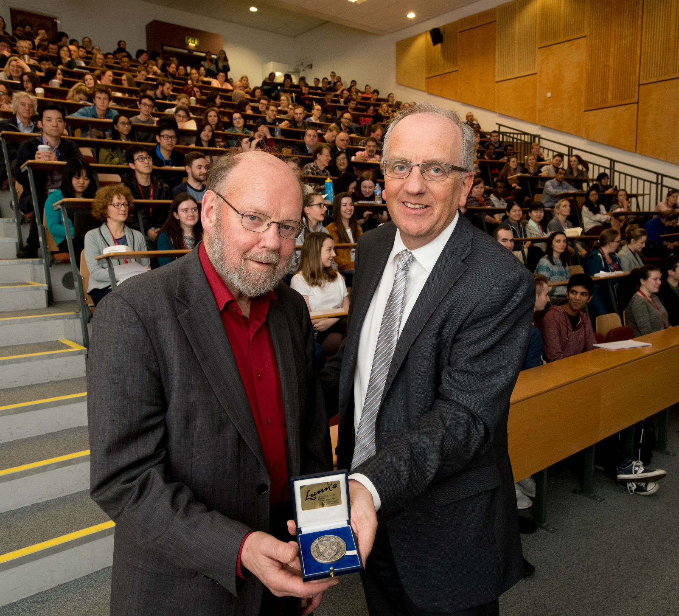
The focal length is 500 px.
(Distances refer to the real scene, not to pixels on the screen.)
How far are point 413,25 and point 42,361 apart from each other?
14159 millimetres

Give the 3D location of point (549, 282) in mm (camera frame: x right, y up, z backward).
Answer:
(2174, 264, -5207)

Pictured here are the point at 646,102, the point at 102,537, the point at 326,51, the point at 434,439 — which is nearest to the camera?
the point at 434,439

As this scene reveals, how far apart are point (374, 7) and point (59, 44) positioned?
24.1 ft

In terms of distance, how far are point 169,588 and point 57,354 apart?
2.50 m

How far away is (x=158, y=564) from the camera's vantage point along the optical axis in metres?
0.91

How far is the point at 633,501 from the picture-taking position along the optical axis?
9.18 feet

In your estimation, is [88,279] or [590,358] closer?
[590,358]

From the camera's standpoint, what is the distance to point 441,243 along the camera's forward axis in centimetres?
116

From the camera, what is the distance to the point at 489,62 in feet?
41.0

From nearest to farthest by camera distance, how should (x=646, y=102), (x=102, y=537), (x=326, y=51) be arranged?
(x=102, y=537) → (x=646, y=102) → (x=326, y=51)

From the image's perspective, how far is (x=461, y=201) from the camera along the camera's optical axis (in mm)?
1197

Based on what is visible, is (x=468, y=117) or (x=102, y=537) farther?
(x=468, y=117)

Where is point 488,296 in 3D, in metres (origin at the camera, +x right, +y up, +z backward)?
(0.31, 0.02, -1.05)

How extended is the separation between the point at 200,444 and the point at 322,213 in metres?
3.85

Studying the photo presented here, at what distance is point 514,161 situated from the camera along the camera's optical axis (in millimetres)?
9062

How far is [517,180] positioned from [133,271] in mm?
7504

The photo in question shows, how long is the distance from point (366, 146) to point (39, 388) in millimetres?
6433

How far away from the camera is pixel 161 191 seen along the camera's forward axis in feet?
15.5

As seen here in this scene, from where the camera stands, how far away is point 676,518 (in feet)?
8.51

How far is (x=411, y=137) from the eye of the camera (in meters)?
1.11

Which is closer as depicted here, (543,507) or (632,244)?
(543,507)

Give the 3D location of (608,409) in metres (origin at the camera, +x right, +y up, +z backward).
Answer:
(1.44, -0.54, -2.69)
